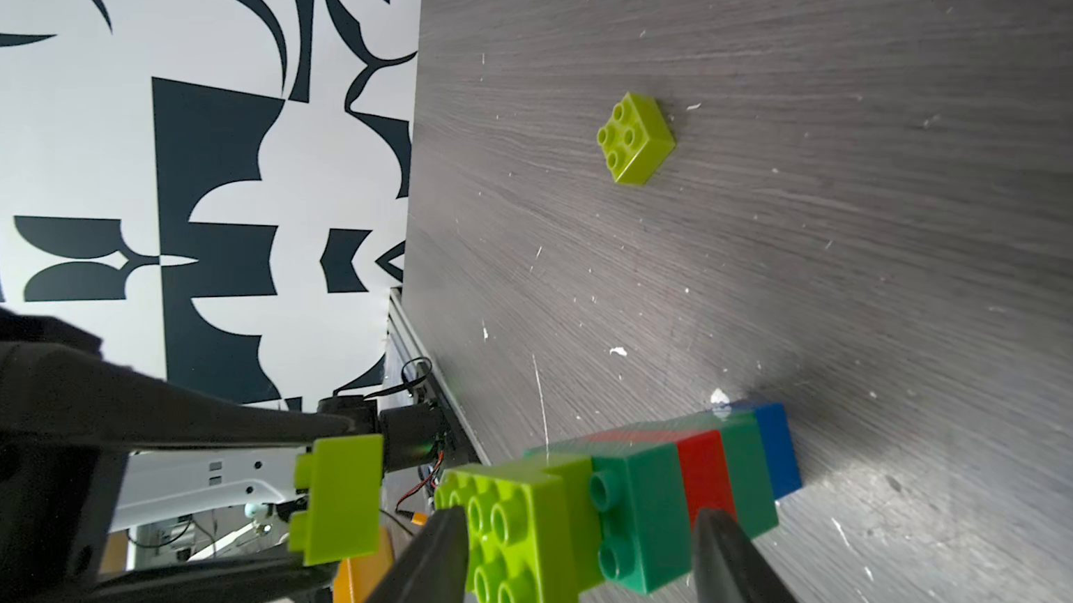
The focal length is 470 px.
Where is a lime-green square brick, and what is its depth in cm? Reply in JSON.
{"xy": [634, 136], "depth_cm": 23.8}
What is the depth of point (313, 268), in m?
0.72
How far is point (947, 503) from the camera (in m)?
0.15
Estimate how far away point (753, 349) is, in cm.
20.5
